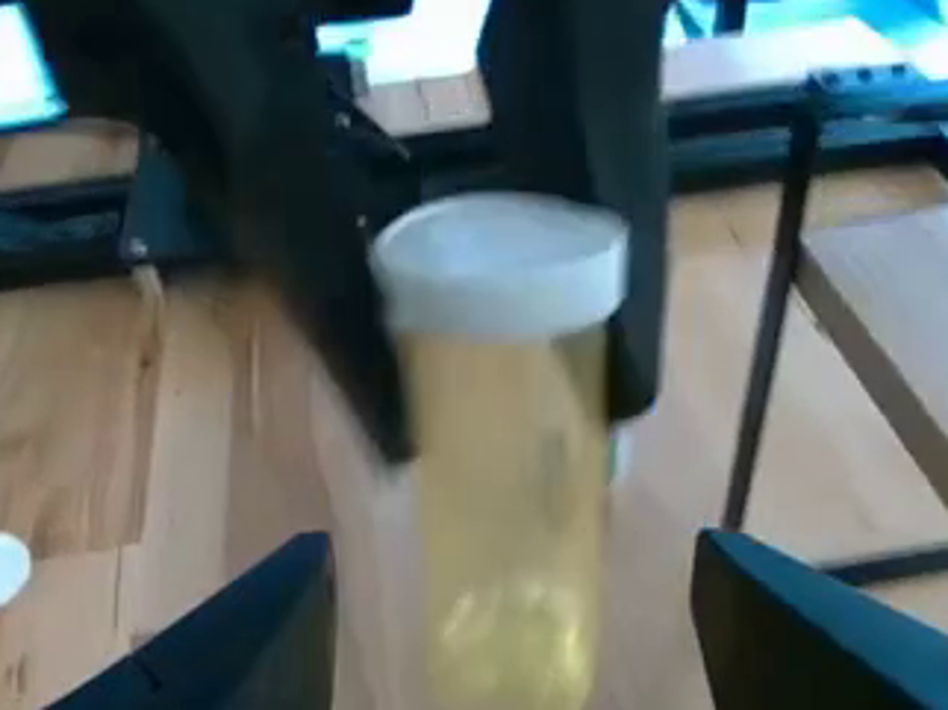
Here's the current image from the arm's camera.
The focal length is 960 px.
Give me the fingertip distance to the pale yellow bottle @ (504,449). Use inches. ~0.5 inches
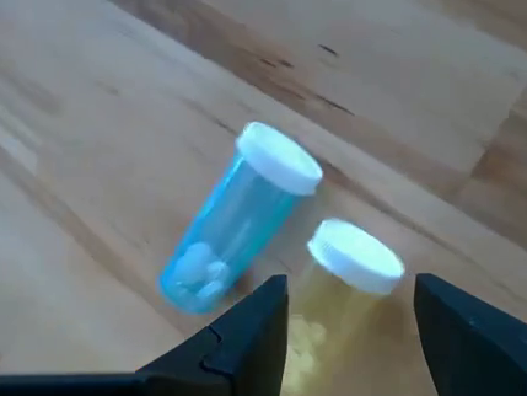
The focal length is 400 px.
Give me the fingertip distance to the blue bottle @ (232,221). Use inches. ~1.7 inches
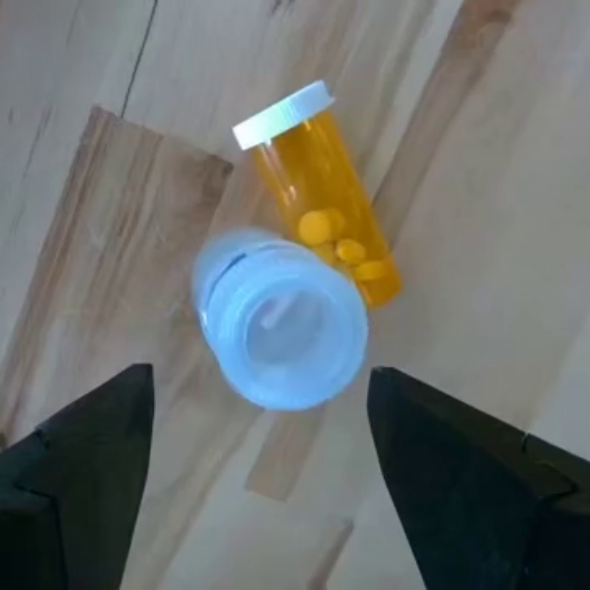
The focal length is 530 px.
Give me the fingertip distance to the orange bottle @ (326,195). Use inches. ~2.4 inches
